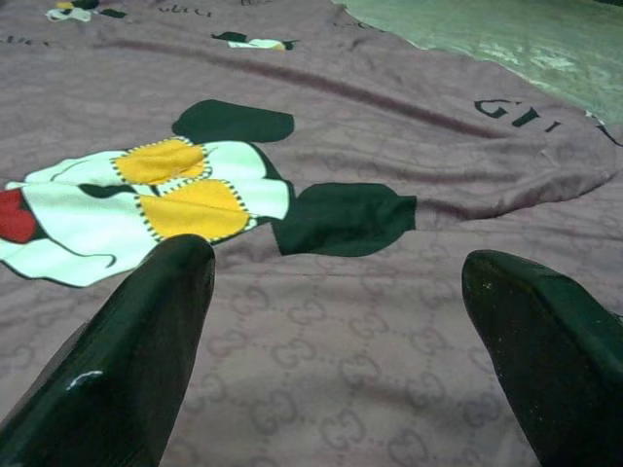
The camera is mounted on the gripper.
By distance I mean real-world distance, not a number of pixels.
1. Pixel [198, 320] and pixel [482, 189]: distance?
10.1 in
2. Pixel [198, 129] and pixel [98, 281]: distance?
7.4 in
3. Pixel [358, 248] and pixel [439, 280]: distance?
2.1 in
4. Which of the two, pixel [482, 189] or pixel [198, 129], is further from the camera?
pixel [198, 129]
5. Along the viewing direction, how far away is pixel [554, 413]?
2.6 in
6. depth of pixel [198, 320]
3.6 in
7. If I'm looking through this camera, how far away is pixel [439, 280]?
7.7 in
